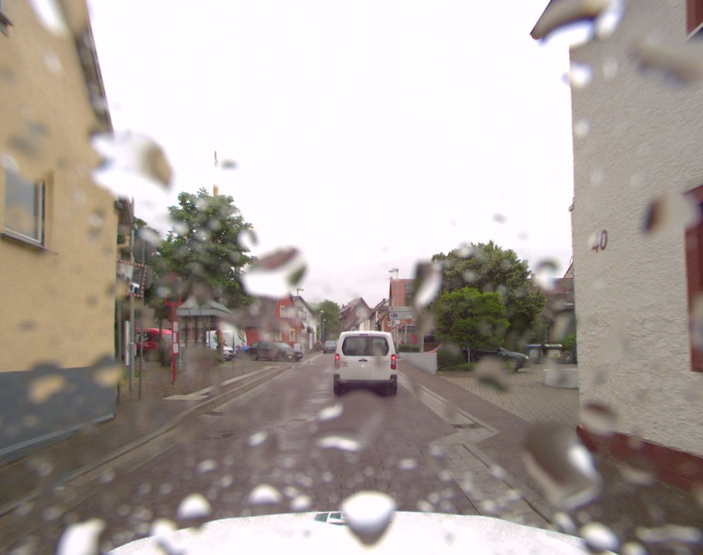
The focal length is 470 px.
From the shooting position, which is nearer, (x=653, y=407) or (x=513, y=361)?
(x=653, y=407)

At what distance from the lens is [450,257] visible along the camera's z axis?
119 ft

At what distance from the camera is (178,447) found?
672 cm

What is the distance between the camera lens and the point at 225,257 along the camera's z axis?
23.4 metres

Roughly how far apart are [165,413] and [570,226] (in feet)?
25.7

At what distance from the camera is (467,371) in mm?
19208

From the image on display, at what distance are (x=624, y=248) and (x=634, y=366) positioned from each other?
1.28 m

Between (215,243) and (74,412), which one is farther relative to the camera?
(215,243)

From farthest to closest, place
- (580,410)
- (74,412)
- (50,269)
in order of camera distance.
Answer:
(74,412)
(50,269)
(580,410)

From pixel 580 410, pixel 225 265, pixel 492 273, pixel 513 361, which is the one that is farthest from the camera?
pixel 492 273

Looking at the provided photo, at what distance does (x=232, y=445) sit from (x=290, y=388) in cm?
788

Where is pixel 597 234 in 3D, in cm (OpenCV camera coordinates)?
(299, -49, 581)

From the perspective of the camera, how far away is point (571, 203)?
6379mm

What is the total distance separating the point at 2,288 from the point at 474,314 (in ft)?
56.9

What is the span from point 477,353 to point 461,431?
14502 mm

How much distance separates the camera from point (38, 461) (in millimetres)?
5665

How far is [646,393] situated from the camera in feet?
15.7

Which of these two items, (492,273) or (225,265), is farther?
(492,273)

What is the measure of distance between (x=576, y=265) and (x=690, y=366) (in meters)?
2.31

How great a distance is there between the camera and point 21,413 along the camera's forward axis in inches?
230

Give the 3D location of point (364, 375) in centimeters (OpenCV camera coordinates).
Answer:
(34, 259, 1219)

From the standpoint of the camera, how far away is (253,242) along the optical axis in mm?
25901

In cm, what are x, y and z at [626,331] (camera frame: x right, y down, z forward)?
(305, 61, 516)
